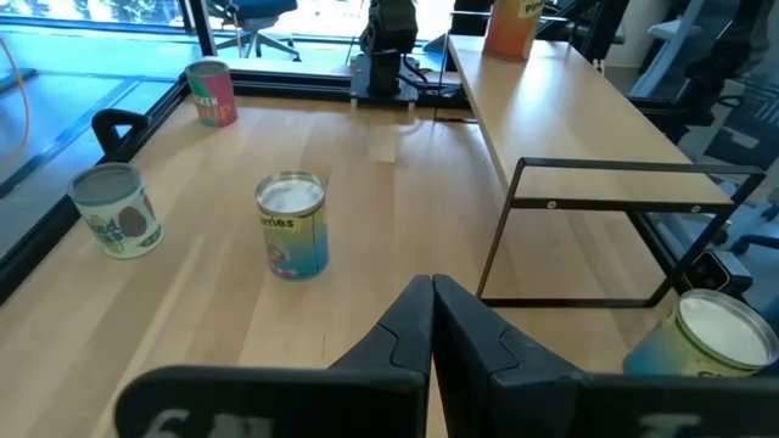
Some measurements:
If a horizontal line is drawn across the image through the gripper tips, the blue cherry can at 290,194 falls above it.
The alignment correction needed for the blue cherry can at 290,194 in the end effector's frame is 4.4 inches left and 1.9 inches down.
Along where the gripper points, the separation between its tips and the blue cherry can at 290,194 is 10.8 inches.
